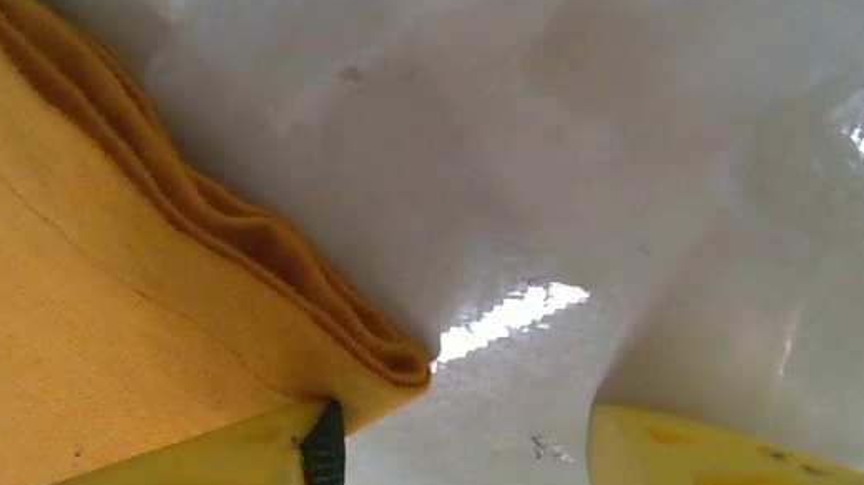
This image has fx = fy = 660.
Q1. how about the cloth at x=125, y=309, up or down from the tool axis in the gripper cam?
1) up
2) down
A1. 1

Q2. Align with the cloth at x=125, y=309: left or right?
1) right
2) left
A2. 2

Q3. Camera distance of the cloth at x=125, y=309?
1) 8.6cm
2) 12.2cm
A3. 1

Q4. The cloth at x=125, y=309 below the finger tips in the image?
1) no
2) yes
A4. 1

